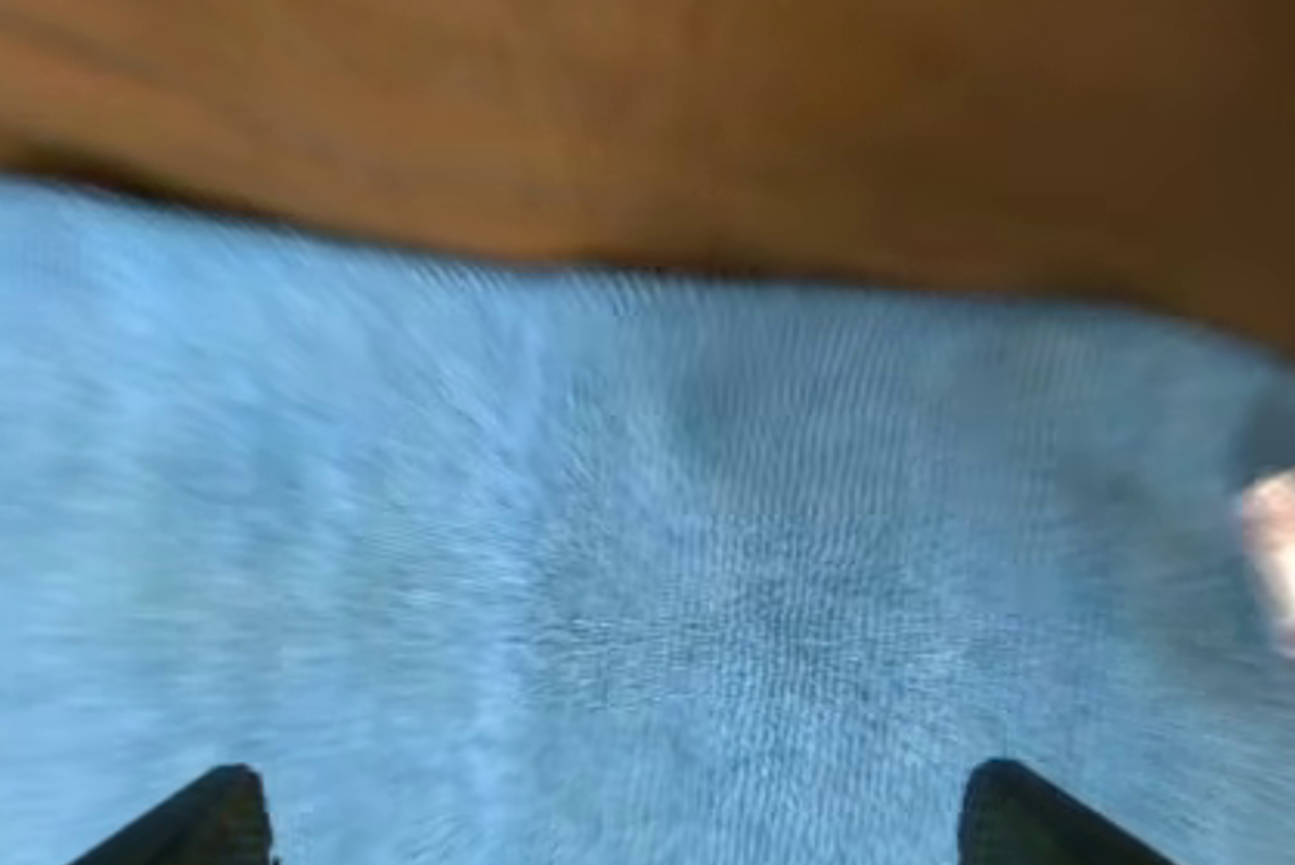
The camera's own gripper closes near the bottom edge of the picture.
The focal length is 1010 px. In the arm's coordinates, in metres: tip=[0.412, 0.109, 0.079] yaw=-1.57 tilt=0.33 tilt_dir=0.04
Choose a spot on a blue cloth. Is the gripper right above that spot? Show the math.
Blue cloth: at (614, 565)
Spot straight below the gripper: (610, 622)
Offset right in the picture ≈ 0.000 m
Offset up in the picture ≈ 0.010 m
Picture right, in the arm's axes = (cos(yaw), sin(yaw)) = (cos(-1.57), sin(-1.57)) = (0.001, -1.000)
Picture up, in the arm's axes = (-sin(yaw), cos(yaw)) = (1.000, 0.001)
Move = offset right × picture right + offset up × picture up = 0.000 × (0.001, -1.000) + 0.010 × (1.000, 0.001) = (0.010, 0.000) m
New position = tip + move = (0.412, 0.109) + (0.010, 0.000) = (0.422, 0.109) m
Distance to move = √(0.010² + 0.000²) = 0.010 m
Lined up (within 0.02 m)? 0.010 < 0.02, so yes
